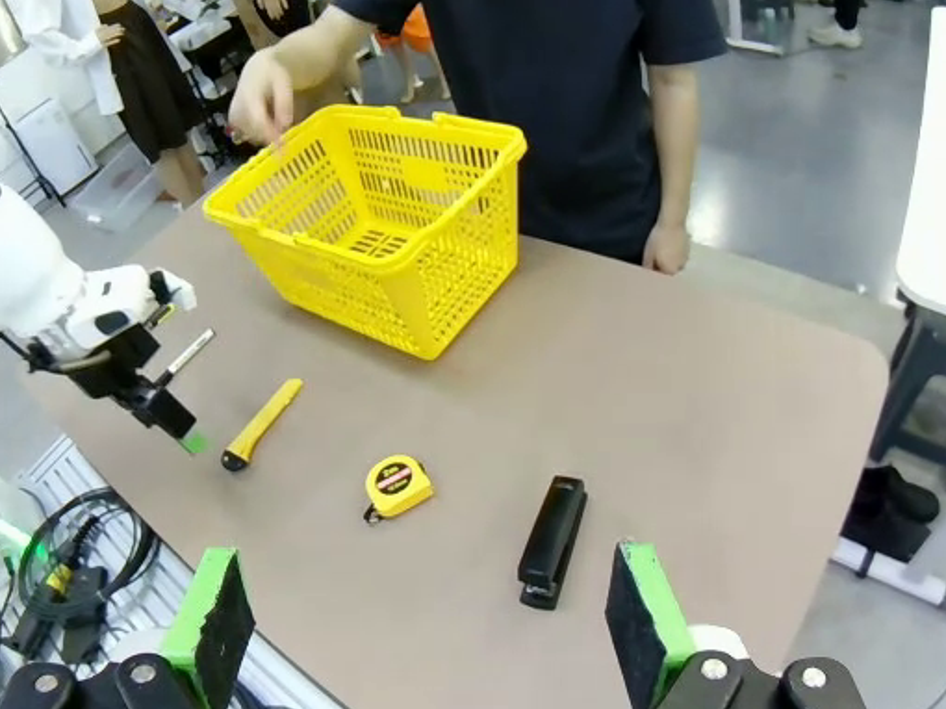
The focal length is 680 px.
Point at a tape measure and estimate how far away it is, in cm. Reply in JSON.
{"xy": [396, 483], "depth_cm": 66.9}
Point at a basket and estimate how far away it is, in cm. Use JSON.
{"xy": [379, 221], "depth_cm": 99.4}
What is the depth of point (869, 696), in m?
1.052
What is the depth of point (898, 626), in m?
1.122
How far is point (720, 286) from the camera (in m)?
1.946
